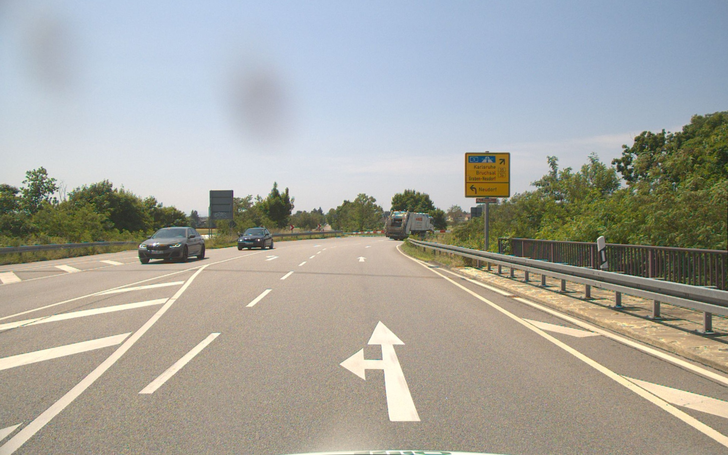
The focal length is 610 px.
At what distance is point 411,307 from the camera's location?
11453 mm

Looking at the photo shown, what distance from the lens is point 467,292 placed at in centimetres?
1436

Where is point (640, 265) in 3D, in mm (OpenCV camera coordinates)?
(5360, 791, 12118)

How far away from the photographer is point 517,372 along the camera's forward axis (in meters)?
6.45

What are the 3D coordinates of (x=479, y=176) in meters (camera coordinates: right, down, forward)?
(4.35, -1.80, 24.43)

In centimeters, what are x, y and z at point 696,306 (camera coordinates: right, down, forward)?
(434, 105, 814)

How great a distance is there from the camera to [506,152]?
2438 cm

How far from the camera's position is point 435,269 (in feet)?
72.8

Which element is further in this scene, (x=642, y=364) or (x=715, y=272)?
(x=715, y=272)

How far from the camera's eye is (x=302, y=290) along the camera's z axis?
46.9ft

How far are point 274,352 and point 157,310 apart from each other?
4.23 metres

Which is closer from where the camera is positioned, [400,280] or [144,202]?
[400,280]

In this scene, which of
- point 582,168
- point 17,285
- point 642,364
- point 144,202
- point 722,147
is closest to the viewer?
point 642,364

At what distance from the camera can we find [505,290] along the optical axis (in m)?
14.8

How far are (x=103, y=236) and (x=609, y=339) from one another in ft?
162

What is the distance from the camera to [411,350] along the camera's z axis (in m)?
7.45

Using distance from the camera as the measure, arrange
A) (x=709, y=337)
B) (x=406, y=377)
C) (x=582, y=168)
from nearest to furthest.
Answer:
(x=406, y=377)
(x=709, y=337)
(x=582, y=168)

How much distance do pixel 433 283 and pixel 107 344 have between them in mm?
10113

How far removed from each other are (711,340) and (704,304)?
0.44 metres

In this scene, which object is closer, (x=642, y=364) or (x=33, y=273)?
(x=642, y=364)

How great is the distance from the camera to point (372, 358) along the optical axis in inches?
274

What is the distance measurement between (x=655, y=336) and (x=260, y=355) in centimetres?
524

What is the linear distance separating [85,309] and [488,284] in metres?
10.00
